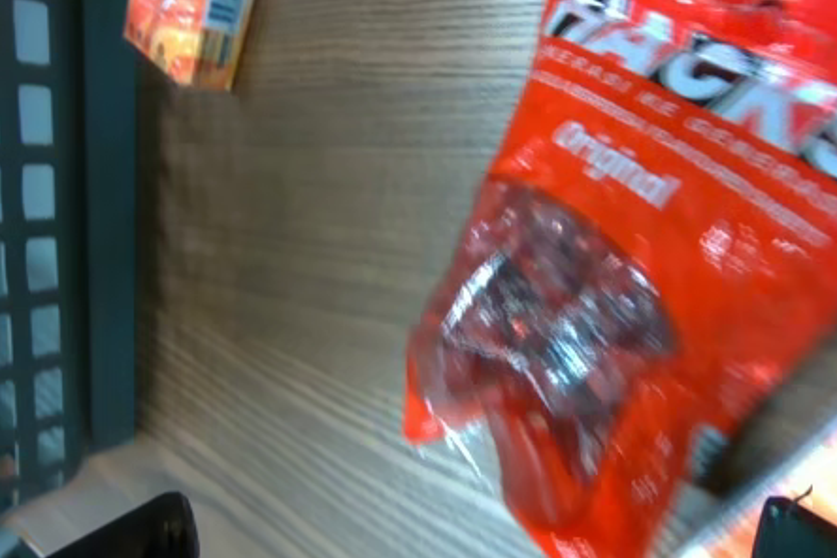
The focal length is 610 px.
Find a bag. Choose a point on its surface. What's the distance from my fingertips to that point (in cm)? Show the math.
Where the fingertips would meet: pixel (473, 525), depth ~ 9.5 cm
Bag: pixel (670, 285), depth ~ 13.2 cm
Forward = object depth - fingertip depth = 13.2 - 9.5 = 3.7 cm
Right of the fingertips ~ 4.2 cm
Down from the fingertips ~ -3.8 cm
Straight-line distance = sqrt(forward**2 + right**2 + down**2) = sqrt(3.7**2 + 4.2**2 + (-3.8)**2) = 6.8 cm
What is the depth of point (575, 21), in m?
0.150
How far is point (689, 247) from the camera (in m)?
0.129
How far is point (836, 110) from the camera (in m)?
0.120
